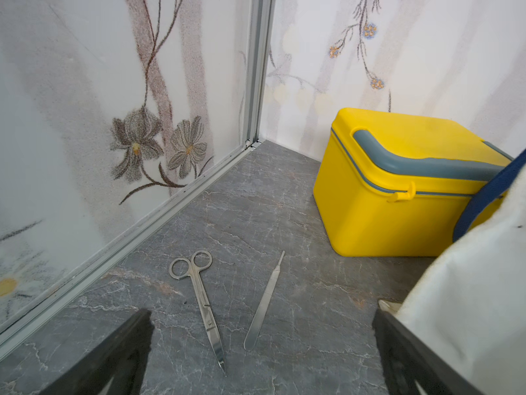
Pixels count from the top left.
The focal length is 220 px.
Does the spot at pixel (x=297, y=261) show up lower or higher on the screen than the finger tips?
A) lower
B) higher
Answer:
B
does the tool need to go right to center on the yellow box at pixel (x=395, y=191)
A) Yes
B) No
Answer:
A
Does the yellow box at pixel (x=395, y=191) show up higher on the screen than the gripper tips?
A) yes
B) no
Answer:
A
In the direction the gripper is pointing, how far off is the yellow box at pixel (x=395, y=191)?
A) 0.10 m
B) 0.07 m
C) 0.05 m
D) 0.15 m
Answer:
D
